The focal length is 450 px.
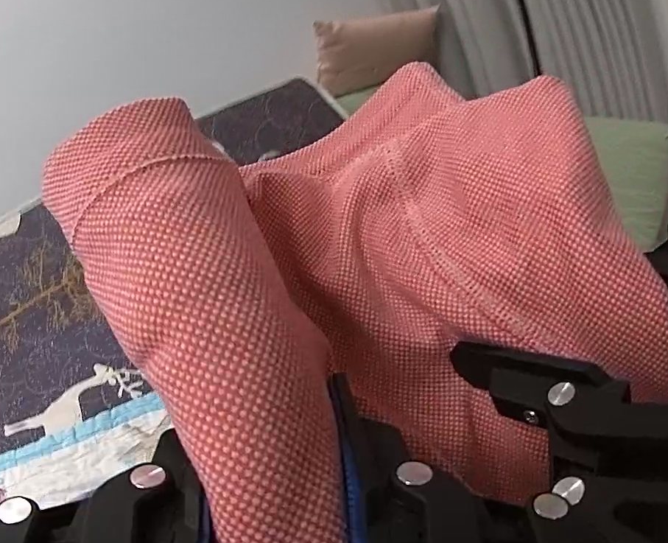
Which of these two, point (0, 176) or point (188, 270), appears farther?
point (0, 176)

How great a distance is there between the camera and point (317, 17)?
1.217 m

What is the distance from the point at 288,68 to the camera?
118.8 cm

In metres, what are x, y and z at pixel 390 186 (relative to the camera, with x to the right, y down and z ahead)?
(0.019, -0.028, 0.147)

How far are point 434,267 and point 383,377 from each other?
35mm

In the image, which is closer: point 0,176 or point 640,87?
point 640,87

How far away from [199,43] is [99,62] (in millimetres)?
271

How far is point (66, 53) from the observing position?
2.980 ft

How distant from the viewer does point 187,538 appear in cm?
6.3

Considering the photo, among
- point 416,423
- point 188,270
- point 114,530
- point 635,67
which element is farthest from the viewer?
point 635,67

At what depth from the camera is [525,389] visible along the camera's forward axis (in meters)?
0.103

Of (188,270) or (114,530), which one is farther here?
(188,270)

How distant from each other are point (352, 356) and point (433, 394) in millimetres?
26

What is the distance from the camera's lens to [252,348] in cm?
8.5

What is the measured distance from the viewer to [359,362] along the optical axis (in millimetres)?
130

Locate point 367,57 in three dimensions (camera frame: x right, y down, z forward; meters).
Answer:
(0.101, -0.572, 1.125)

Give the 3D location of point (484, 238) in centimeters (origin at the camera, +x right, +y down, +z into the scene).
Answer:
(4.4, -1.0, 12.7)

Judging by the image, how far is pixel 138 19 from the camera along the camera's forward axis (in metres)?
0.979

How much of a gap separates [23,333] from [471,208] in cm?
93.0

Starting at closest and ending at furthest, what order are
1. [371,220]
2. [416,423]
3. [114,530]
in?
[114,530], [416,423], [371,220]

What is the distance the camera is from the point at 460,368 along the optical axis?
0.401 feet

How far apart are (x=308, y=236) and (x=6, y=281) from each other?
3.127 ft
